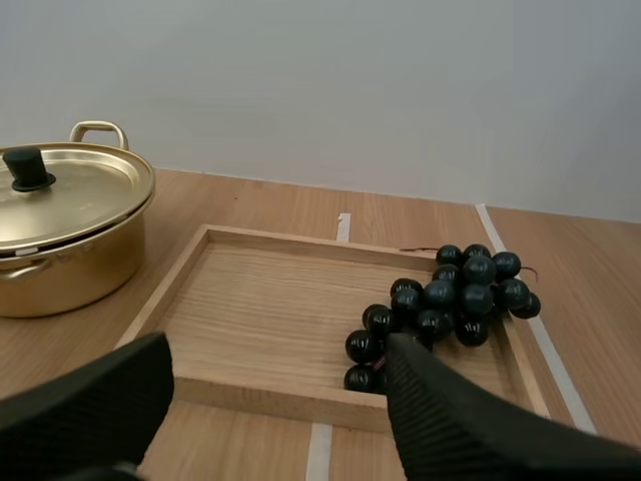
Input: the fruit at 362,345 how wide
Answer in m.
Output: 0.020 meters
